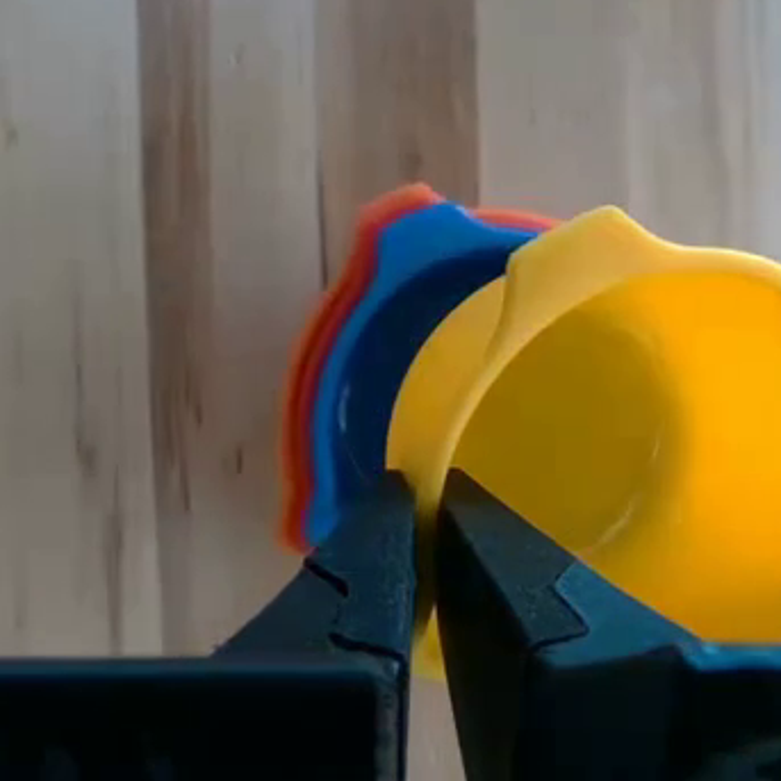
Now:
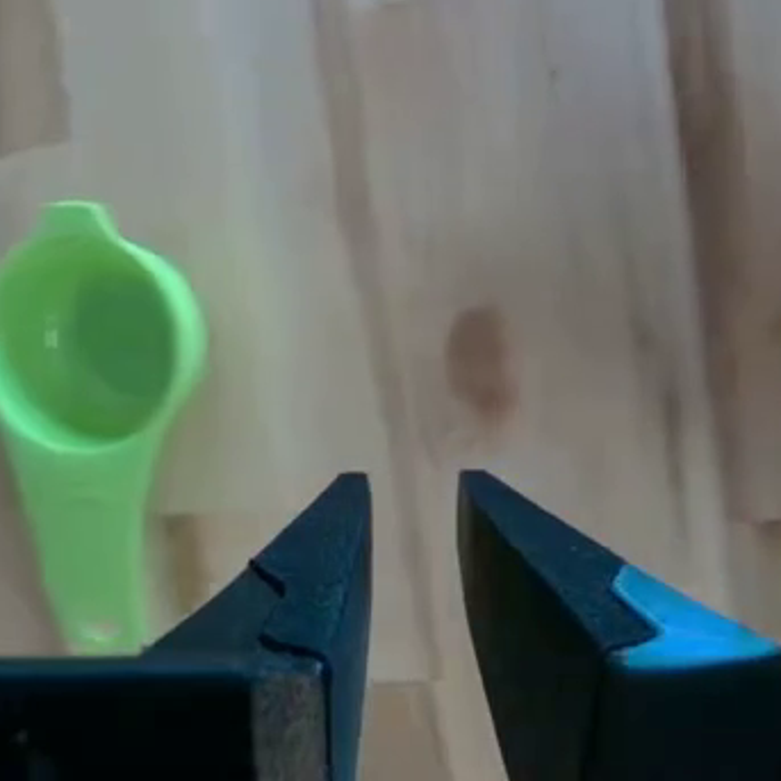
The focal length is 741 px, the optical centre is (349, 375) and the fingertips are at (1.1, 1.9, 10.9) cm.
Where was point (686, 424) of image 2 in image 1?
[129, 557]
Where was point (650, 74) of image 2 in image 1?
[120, 152]
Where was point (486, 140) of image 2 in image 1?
out of view
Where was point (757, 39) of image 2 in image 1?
[236, 139]
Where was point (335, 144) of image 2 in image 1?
out of view
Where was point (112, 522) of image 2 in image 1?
out of view
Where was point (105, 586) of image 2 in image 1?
out of view
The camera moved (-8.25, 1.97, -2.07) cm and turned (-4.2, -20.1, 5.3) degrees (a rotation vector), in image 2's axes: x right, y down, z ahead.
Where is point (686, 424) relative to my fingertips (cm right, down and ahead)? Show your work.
Match in image 1: (129, 557)
Lens distortion: small
With the camera's turn undone = (129, 557) rotated by (4.2, 20.1, -5.3) degrees = (410, 501)
Shift in x = 410 - 686 = -276 px
Pixels from centre = 410 - 349 = 61 px
Depth = (focal length · move right - pixels from centre · move ahead) / shift = (741 · (-8.25) - 61 · (-2.07)) / (-276) = (-6113.25 - (-126.27)) / (-276) = -5986.98 / (-276) = 21.7 cm
Right of the camera = (x - centre x) · depth / focal length = (686 - 349) · 21.7 / 741 = 9.9 cm
Down from the camera = (y - centre y) · depth / focal length = (424 - 375) · 21.7 / 741 = 1.4 cm
Offset = (right, down, depth) - fingertips = (9.9, 1.4, 21.7) - (1.1, 1.9, 10.9) = (8.8, -0.5, 10.8) cm
Between the fingers? no
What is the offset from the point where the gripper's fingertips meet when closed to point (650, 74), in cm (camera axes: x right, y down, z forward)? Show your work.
Match in image 1: (120, 152)
Lens distortion: small
With the camera's turn undone = (120, 152) rotated by (4.2, 20.1, -5.3) degrees = (363, 113)
Shift in x = 363 - 650 = -287 px
Pixels from centre = 363 - 349 = 14 px
Depth = (focal length · move right - pixels from centre · move ahead) / shift = (741 · (-8.25) - 14 · (-2.07)) / (-287) = (-6113.25 - (-28.98)) / (-287) = -6084.27 / (-287) = 21.2 cm
Right of the camera = (x - centre x) · depth / focal length = (650 - 349) · 21.2 / 741 = 8.6 cm
Down from the camera = (y - centre y) · depth / focal length = (74 - 375) · 21.2 / 741 = -8.6 cm
Offset = (right, down, depth) - fingertips = (8.6, -8.6, 21.2) - (1.1, 1.9, 10.9) = (7.5, -10.5, 10.3) cm
Between the fingers? no
